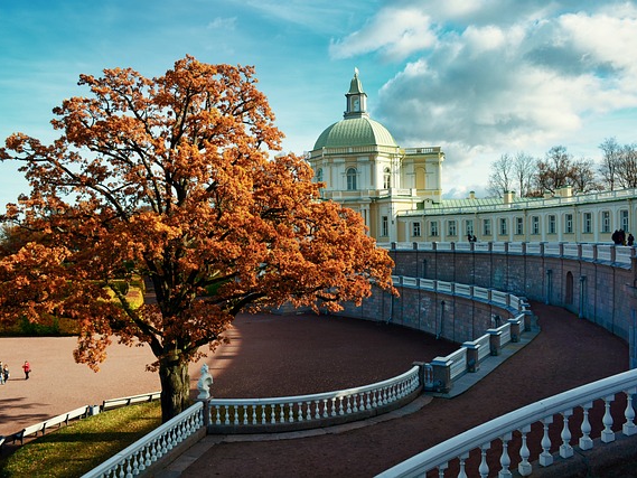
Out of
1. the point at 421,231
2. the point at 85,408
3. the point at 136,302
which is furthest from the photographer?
the point at 421,231

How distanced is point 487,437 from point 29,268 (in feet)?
37.0

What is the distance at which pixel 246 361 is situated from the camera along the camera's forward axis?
1141 inches

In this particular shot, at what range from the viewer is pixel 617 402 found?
12011 millimetres

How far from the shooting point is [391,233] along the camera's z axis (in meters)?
61.8

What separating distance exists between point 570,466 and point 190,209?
9.75m

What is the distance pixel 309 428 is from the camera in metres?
13.8

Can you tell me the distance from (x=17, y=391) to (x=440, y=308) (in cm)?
2426

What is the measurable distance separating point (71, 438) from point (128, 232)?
25.0ft

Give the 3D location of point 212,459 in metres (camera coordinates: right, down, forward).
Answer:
(-2.31, 4.78, 11.89)

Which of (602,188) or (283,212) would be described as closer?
(283,212)

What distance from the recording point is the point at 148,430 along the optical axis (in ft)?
53.1

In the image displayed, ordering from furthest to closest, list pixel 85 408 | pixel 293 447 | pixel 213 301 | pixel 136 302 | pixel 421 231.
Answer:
pixel 421 231 → pixel 136 302 → pixel 85 408 → pixel 213 301 → pixel 293 447

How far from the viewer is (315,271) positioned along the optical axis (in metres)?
13.9

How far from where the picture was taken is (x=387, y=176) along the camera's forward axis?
67.4 meters

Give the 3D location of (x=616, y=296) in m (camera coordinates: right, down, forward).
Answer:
(12.15, 2.33, 22.49)

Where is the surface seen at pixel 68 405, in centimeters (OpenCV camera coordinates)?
(-999, 667, 2192)

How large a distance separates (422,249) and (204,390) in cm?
3437

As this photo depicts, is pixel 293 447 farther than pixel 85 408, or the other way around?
pixel 85 408

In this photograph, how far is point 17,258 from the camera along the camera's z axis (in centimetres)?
1276

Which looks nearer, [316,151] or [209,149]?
[209,149]

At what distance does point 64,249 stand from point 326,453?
811cm

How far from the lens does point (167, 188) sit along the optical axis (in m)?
15.1
